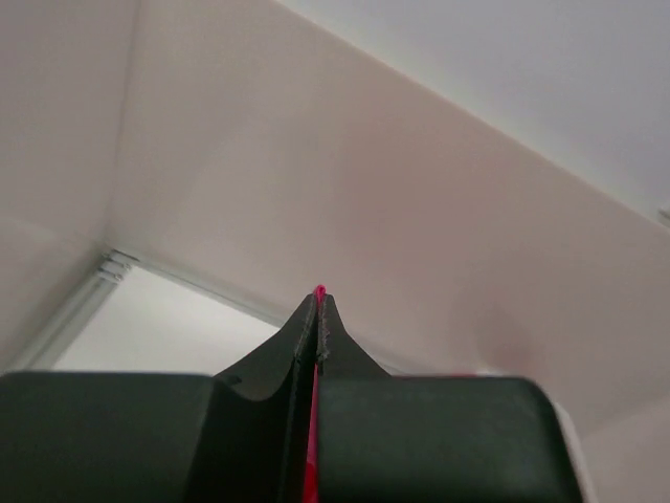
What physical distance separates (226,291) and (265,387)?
0.797 m

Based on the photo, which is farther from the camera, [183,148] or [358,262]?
[358,262]

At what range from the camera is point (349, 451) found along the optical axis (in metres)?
0.030

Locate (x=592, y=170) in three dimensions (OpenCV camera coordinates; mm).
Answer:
(375, -124, 594)

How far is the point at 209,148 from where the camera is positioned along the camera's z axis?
2.046ft

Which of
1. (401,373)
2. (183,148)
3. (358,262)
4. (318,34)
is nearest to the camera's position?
(318,34)

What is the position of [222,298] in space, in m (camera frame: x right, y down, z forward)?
(-0.229, 0.087, 0.838)

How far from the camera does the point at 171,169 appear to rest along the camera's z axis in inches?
25.97

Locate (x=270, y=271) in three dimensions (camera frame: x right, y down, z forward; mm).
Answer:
(-122, 31, 779)

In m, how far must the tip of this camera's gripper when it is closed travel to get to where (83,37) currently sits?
0.467

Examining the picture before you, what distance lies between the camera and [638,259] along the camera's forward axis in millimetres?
637

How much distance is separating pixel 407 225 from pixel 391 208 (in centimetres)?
4.3

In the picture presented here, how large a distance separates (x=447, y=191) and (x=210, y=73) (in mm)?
369

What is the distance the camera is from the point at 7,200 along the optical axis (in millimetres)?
444

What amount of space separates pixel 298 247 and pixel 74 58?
412 millimetres

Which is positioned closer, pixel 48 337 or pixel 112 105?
pixel 112 105

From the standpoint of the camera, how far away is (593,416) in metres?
0.932

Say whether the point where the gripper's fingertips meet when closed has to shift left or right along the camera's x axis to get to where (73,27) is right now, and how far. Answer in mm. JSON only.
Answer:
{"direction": "left", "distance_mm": 262}

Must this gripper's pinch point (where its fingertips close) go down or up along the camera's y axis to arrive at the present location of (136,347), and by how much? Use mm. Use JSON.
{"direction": "down", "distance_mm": 139}

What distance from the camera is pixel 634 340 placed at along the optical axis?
0.751 meters

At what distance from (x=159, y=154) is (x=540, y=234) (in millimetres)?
608

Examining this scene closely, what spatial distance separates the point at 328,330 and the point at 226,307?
29.84 inches

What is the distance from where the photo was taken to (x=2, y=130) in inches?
15.21

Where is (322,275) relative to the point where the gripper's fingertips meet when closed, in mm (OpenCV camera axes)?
(-16, 20, 615)

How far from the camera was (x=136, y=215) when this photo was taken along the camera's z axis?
2.417ft

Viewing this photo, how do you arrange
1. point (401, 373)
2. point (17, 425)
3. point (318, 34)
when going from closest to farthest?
1. point (17, 425)
2. point (318, 34)
3. point (401, 373)

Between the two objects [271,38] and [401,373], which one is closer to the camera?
[271,38]
